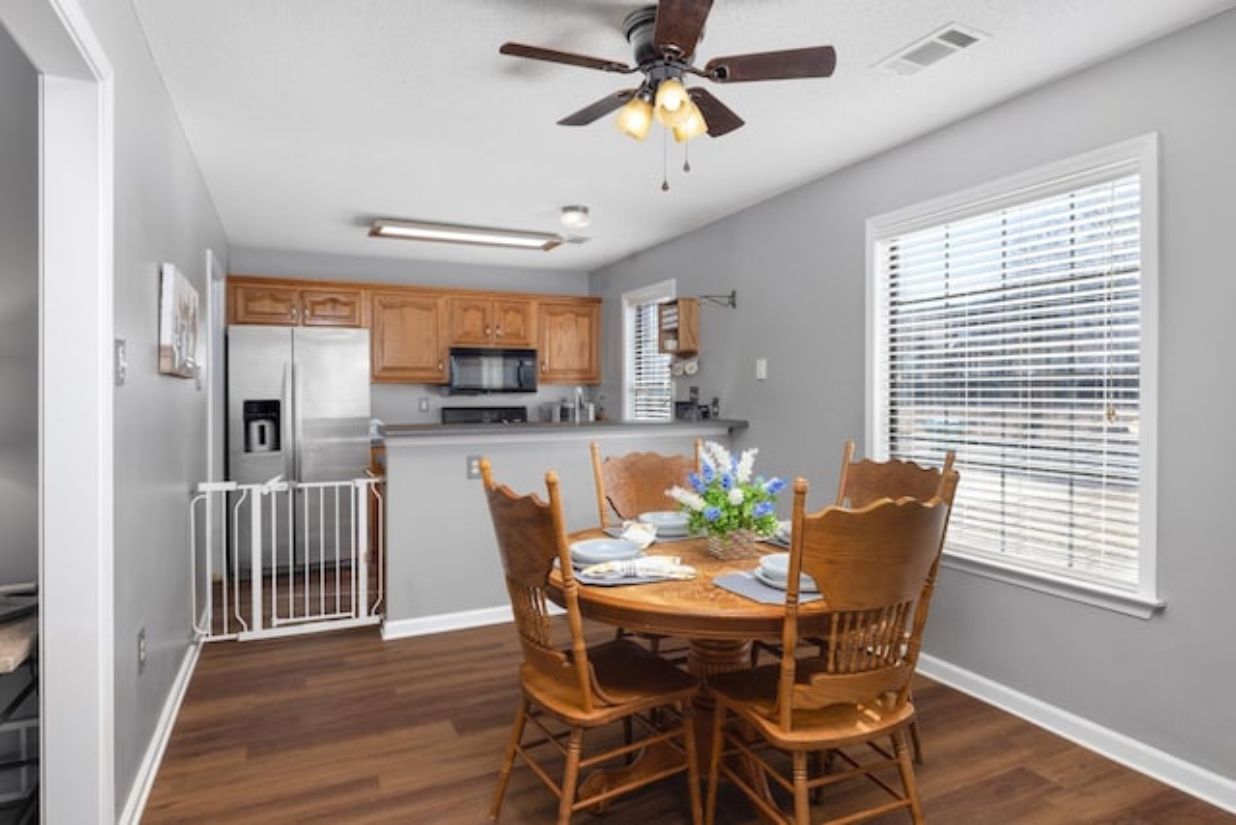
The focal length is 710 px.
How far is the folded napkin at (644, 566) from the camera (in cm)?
205.7
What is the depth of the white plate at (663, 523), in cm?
263.9
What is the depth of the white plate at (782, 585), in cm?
194.5
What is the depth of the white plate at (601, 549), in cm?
223.2
